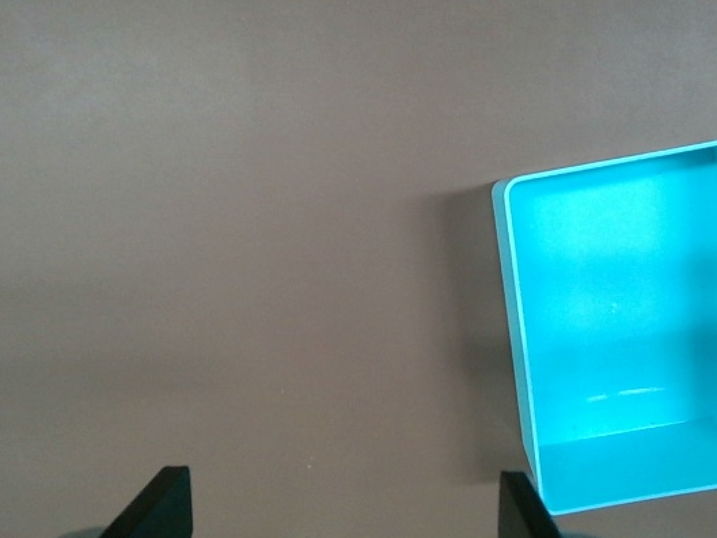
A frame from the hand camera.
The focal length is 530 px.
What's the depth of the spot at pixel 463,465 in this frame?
0.585 metres
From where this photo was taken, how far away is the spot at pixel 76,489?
0.607 metres
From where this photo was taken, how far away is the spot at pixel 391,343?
0.555 metres
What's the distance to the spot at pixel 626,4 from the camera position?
0.474 metres
